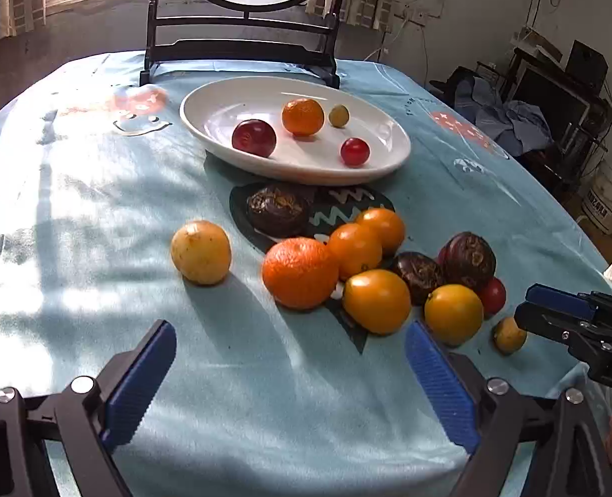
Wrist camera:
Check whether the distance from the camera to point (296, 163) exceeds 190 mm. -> Yes.
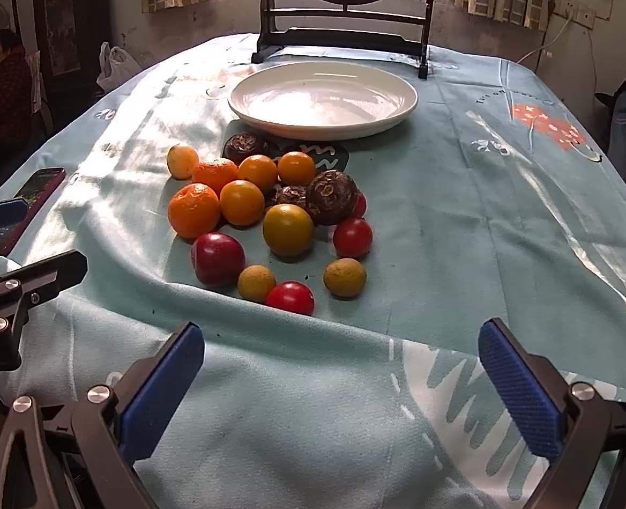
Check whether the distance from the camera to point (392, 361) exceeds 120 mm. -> Yes.
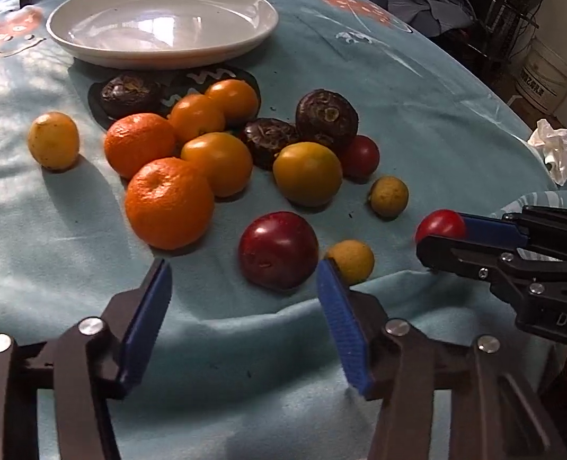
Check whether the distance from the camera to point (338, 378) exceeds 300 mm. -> No.
